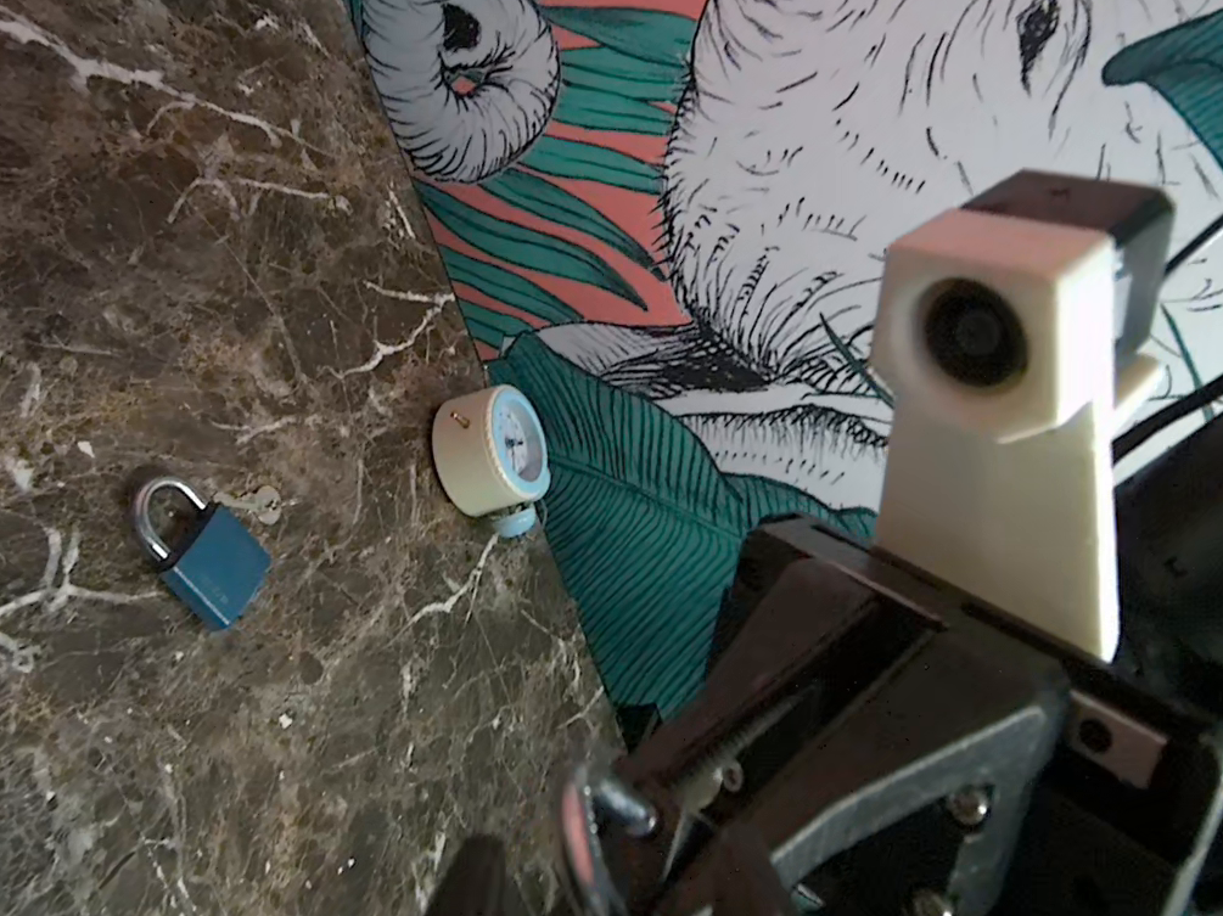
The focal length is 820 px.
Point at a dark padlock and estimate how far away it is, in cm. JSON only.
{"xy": [213, 573], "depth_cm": 38.7}
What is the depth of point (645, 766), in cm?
13.5
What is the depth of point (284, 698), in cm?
42.0
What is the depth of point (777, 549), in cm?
18.5
